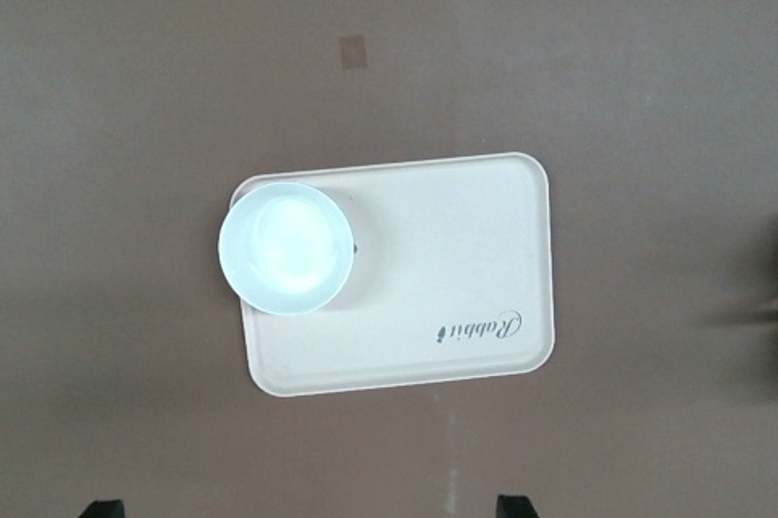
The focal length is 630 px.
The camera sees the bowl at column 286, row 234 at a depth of 23 inches.
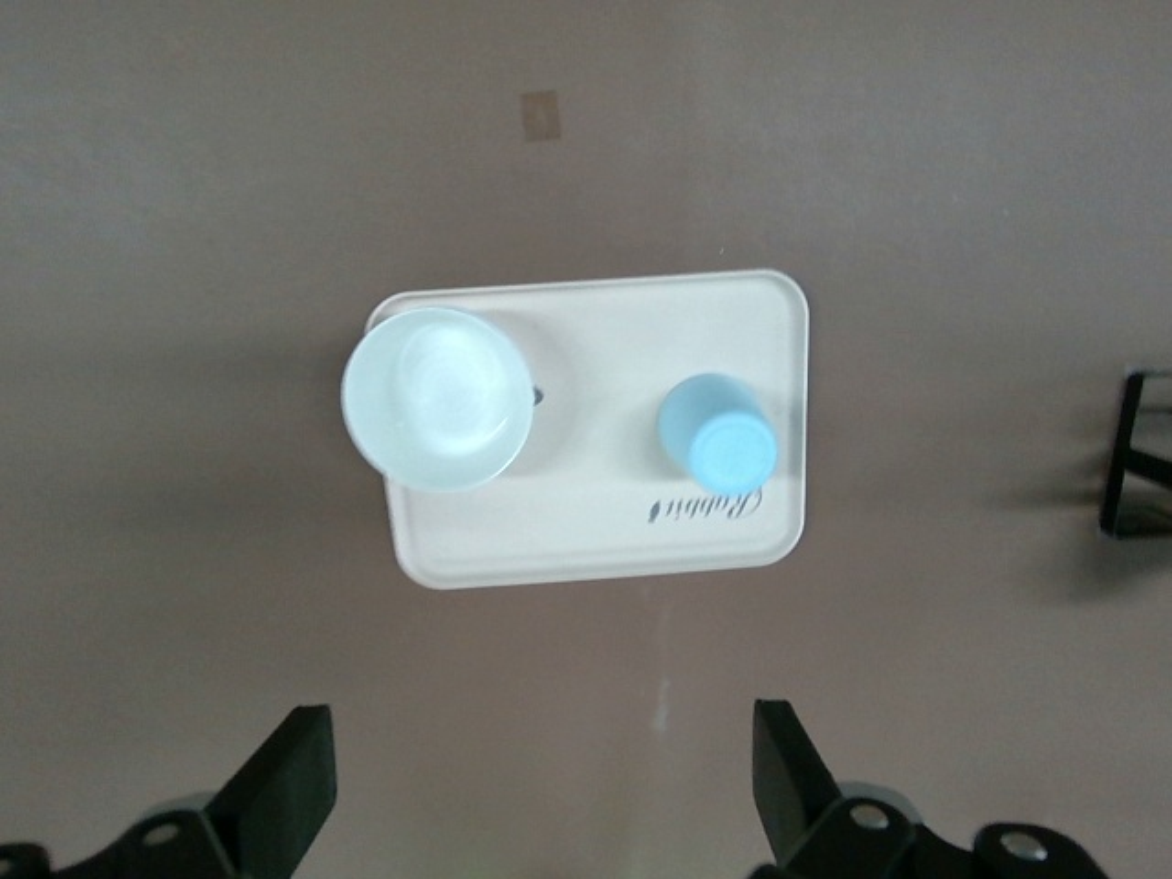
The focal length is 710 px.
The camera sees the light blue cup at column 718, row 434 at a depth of 17 inches.
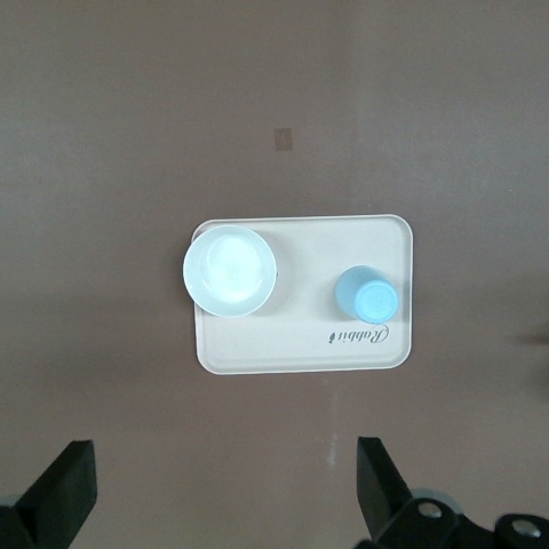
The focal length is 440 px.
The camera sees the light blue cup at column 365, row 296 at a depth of 21 inches.
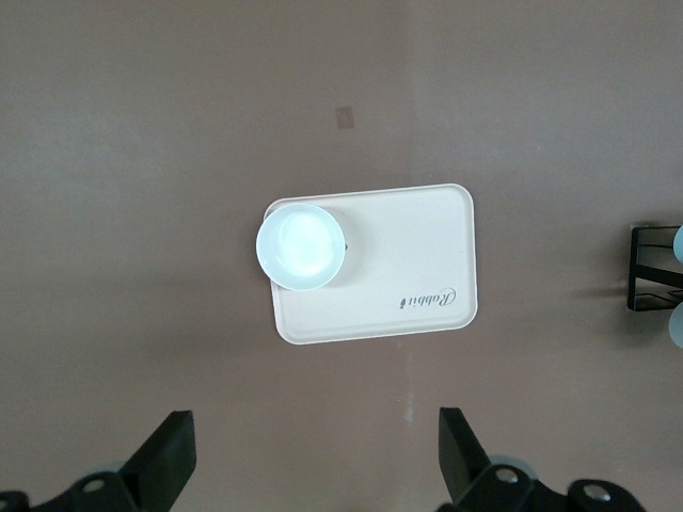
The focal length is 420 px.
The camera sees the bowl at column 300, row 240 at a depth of 23 inches.
